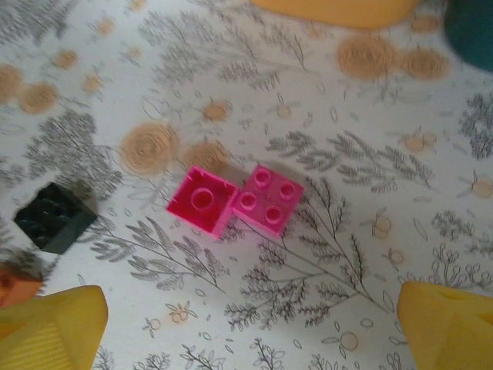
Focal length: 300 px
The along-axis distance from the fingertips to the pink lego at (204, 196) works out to 85 millimeters.
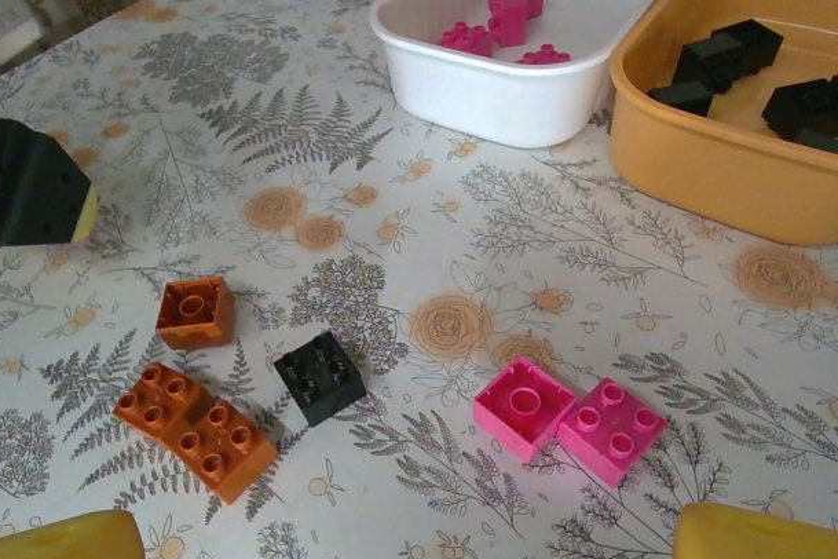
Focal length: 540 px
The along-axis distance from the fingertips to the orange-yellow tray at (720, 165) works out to 206 millimeters.
